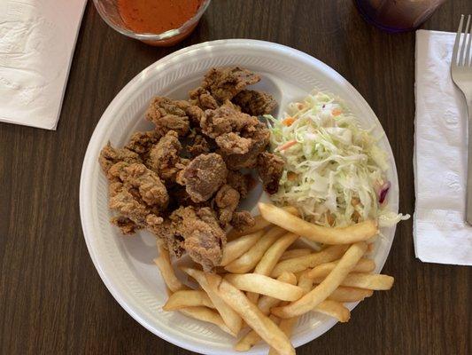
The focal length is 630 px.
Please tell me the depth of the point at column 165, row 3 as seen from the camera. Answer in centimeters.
The point at column 165, row 3 sits 52.0 centimeters from the camera.
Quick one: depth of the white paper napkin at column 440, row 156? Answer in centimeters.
Seen from the camera, the white paper napkin at column 440, row 156 lies at a depth of 54.0 centimeters.
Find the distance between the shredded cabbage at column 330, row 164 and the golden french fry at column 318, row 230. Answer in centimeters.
In the real scene, the shredded cabbage at column 330, row 164 and the golden french fry at column 318, row 230 are separated by 6.6 centimeters, point to point.
